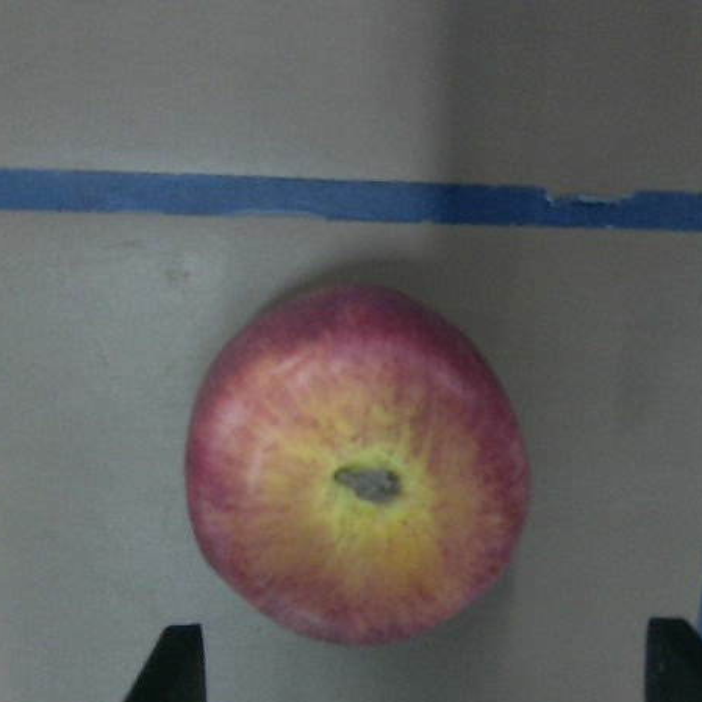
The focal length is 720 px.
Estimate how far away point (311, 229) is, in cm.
18.3
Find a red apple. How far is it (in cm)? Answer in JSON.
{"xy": [357, 477], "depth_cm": 13.9}
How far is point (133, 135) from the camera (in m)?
0.175
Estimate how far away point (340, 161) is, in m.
0.179
